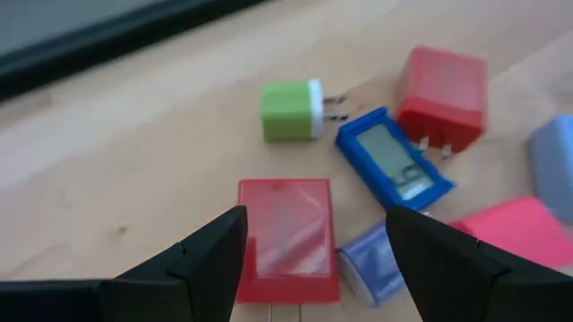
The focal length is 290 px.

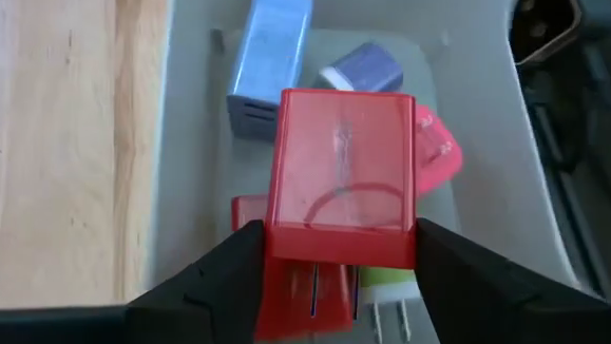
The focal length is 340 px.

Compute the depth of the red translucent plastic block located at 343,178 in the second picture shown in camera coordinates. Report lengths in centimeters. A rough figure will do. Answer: 10 cm.
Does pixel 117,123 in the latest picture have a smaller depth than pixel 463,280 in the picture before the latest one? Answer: No.
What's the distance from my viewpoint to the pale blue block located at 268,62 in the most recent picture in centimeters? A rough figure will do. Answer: 14 cm.
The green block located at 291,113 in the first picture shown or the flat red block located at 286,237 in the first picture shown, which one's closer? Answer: The flat red block.
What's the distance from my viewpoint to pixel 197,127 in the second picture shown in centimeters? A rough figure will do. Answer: 18 cm.
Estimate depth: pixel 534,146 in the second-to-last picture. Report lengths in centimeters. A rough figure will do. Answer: 18 cm.
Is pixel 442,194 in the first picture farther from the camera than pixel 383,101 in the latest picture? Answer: Yes.
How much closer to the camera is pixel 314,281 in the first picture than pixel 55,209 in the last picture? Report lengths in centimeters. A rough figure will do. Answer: 4 cm.
